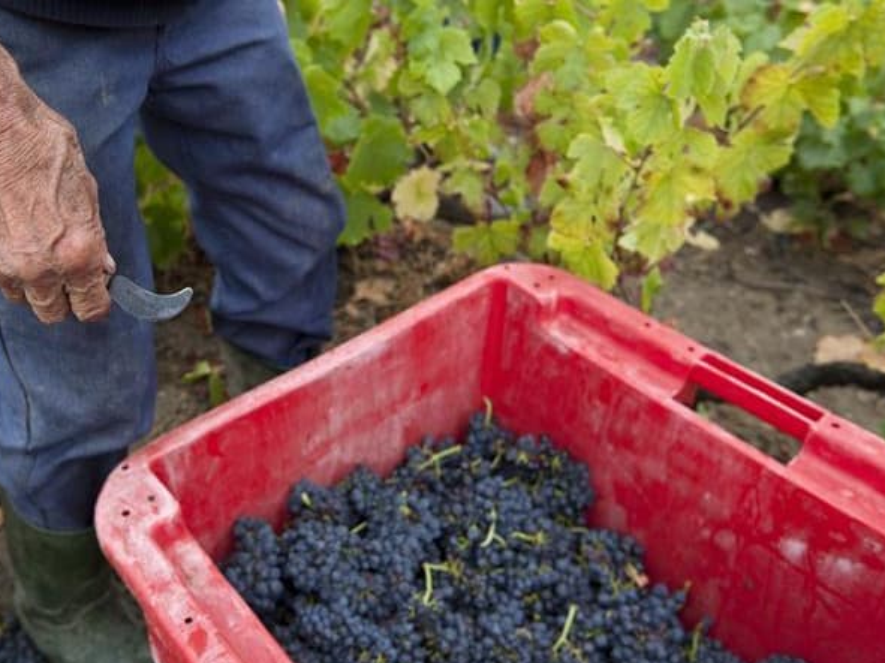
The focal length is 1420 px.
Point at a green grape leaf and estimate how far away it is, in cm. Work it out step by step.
Position in the image: (704, 69)
Endpoints: (704, 20), (707, 120)
Size in pixels = √((707 − 704)² + (120 − 20)²) = 100 px
Physical size ≈ 8.3 cm
Distance = focal length × physical size / size in pixels = 1420 × 8.3 / 100 = 117.9 cm
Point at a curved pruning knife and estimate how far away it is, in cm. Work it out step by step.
Position in the image: (147, 300)
Endpoints: (108, 291), (186, 307)
Size in pixels = √((186 − 108)² + (307 − 291)²) = 80 px
Physical size ≈ 5.8 cm
Distance = focal length × physical size / size in pixels = 1420 × 5.8 / 80 = 103.0 cm
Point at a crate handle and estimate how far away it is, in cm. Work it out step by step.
Position in the image: (755, 395)
Endpoints: (694, 365), (812, 424)
Size in pixels = √((812 − 694)² + (424 − 365)²) = 132 px
Physical size ≈ 10.8 cm
Distance = focal length × physical size / size in pixels = 1420 × 10.8 / 132 = 116.2 cm
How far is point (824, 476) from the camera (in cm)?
112.2
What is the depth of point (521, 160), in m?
1.519
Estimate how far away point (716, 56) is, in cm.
116.2
